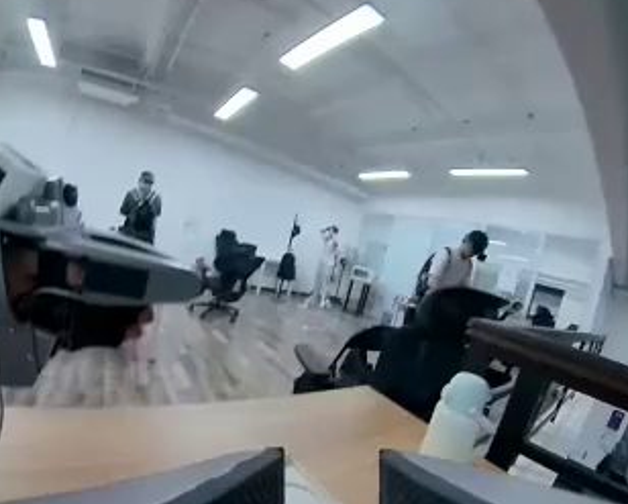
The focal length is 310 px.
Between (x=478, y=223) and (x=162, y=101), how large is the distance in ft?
18.55

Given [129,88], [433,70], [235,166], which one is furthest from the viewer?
[235,166]

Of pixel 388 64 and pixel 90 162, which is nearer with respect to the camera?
pixel 388 64

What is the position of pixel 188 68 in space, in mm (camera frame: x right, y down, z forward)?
(-1953, -2904, 4438)

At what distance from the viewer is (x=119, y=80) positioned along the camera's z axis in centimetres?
401.0

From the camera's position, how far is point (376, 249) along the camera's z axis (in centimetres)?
611.6

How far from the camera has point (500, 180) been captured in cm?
510.9

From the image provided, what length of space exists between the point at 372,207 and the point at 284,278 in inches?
91.72

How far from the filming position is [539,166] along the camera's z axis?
449.1cm

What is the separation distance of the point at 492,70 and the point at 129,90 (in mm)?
4959

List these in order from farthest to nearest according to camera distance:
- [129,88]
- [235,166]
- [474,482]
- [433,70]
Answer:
[235,166] > [129,88] > [433,70] > [474,482]

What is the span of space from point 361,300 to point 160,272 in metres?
5.89

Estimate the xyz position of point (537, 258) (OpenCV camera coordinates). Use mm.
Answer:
(3652, -3, 4360)

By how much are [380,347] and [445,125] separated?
439.8cm

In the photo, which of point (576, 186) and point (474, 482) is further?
point (576, 186)

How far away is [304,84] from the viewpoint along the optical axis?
454.7cm

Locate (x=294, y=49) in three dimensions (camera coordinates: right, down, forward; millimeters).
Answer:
(-193, -1871, 2665)

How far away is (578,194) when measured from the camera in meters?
4.09

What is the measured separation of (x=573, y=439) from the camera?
1827mm

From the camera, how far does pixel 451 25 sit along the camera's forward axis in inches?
108.48

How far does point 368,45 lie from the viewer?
3437 millimetres

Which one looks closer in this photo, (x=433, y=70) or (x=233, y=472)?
(x=233, y=472)

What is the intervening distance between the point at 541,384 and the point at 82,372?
249.4 centimetres
